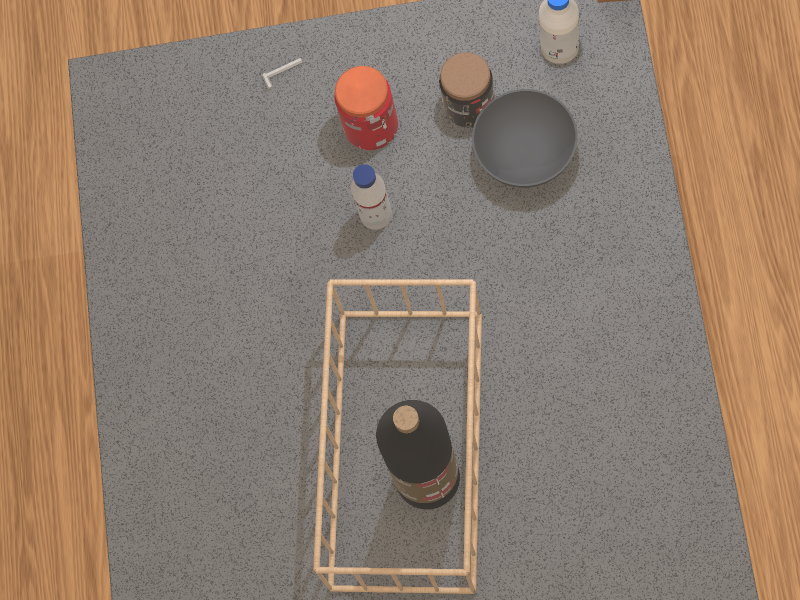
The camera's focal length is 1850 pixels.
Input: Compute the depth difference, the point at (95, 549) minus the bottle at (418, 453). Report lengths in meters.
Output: The point at (95, 549) is farther by 1.21 m.
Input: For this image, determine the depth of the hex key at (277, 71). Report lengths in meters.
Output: Somewhere near 2.70 m.
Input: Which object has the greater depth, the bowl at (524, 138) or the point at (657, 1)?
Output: Probably the point at (657, 1).
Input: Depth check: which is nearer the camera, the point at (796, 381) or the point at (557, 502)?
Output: The point at (557, 502) is closer to the camera.
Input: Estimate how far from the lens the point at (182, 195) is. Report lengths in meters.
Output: Close to 2.65 m.
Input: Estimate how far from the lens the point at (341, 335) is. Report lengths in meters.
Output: The depth is 2.55 m.
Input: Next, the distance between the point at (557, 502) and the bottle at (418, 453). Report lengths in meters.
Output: About 0.30 m apart.
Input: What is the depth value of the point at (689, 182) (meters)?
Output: 3.56 m, roughly.
